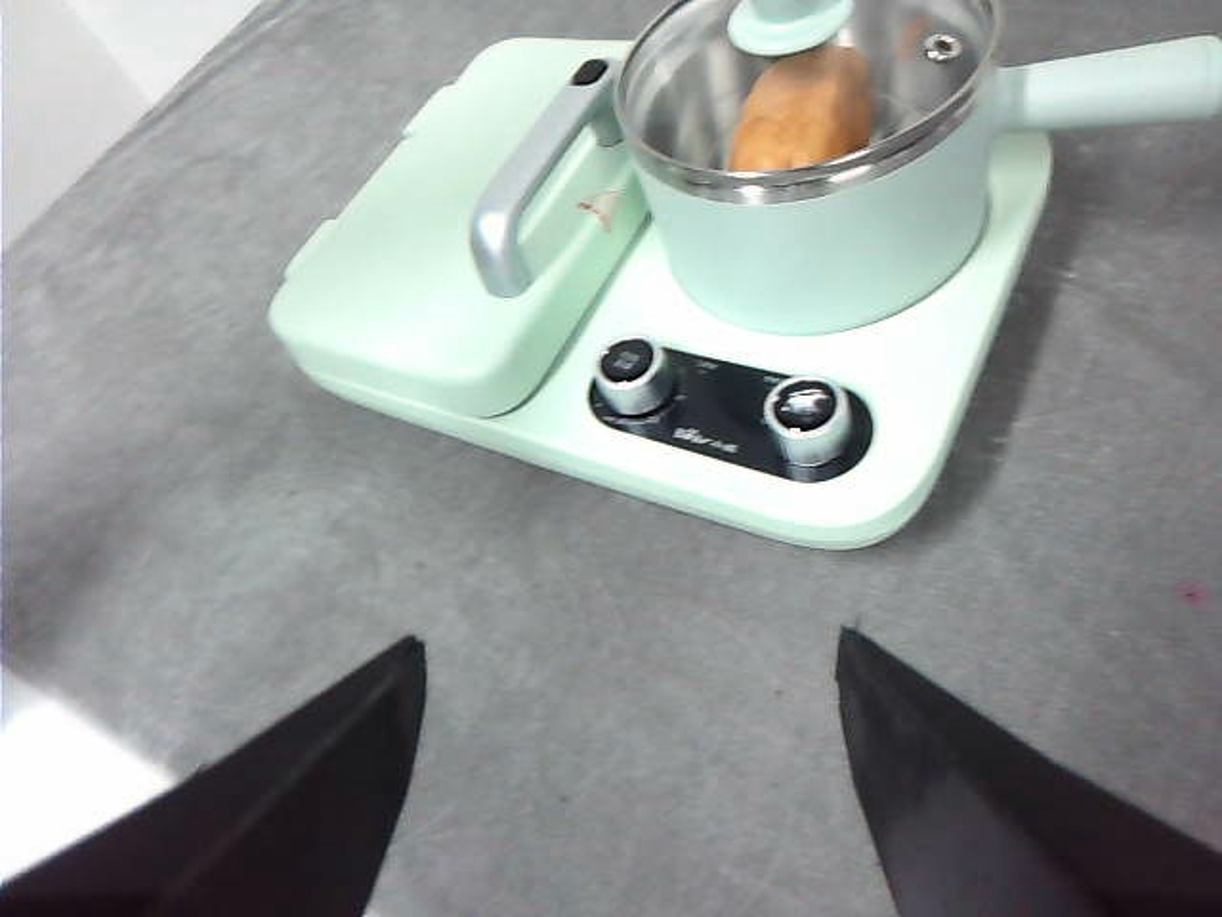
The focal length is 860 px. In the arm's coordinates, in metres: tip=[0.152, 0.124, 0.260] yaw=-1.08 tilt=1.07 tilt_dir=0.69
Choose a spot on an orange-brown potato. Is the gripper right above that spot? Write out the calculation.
Orange-brown potato: at (802, 107)
Spot straight below the gripper: below the picture
Gap right in the picture ≈ 0.041 m
Gap up in the picture ≈ 0.275 m
Picture right, in the arm's axes = (cos(yaw), sin(yaw)) = (cos(-1.08), sin(-1.08)) = (0.471, -0.882)
Picture up, in the arm's axes = (-sin(yaw), cos(yaw)) = (0.882, 0.471)
Move = gap right * picture right + gap up * picture up = 0.041 * (0.471, -0.882) + 0.275 * (0.882, 0.471) = (0.262, 0.093) m
Goal = tip + move = (0.152, 0.124) + (0.262, 0.093) = (0.414, 0.217) m
Distance to move = sqrt(0.262^2 + 0.093^2) = 0.278 m
Lined up (within 0.02 m)? 0.278 >= 0.02, so no
